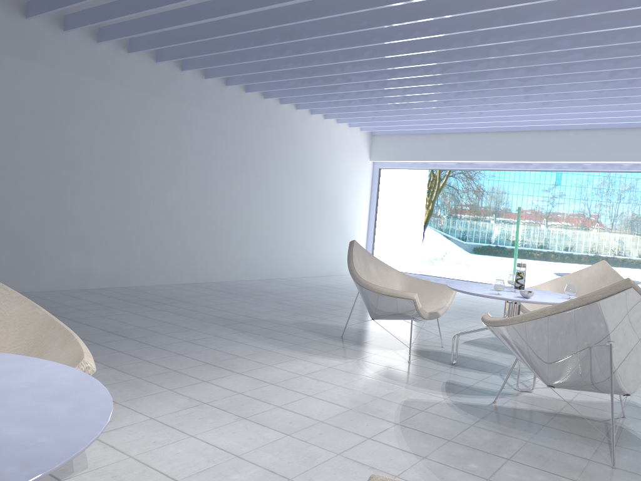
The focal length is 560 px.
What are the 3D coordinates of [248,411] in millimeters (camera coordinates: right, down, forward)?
(-326, 772, 2504)

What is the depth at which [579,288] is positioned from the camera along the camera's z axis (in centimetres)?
439

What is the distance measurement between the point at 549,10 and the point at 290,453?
11.6ft

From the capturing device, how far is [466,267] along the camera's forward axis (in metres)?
10.5

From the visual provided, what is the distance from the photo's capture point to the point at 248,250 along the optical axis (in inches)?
295

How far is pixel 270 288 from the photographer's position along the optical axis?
685 cm

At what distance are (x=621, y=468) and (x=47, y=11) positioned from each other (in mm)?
5169

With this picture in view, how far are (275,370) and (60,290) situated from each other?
3.13 meters

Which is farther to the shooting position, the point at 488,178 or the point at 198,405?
the point at 488,178

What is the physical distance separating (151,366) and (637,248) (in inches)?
329

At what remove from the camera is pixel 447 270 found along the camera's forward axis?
10.8 metres

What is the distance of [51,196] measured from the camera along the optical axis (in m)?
5.26

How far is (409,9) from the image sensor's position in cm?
425

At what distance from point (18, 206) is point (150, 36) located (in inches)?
82.6

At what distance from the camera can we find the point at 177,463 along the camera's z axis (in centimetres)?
194

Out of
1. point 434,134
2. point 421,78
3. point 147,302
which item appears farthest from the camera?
point 434,134

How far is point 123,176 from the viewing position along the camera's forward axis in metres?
5.86

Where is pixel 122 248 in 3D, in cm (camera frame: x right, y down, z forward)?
(-212, 9, 593)

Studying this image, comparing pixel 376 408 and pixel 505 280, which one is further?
pixel 505 280

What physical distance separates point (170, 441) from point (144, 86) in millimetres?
4744

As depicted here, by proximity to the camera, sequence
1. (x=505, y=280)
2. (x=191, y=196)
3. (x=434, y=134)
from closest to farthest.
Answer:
(x=191, y=196) → (x=434, y=134) → (x=505, y=280)

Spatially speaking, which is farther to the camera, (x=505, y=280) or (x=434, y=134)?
(x=505, y=280)

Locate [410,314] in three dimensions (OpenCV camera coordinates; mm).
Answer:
(600, 492, 3711)
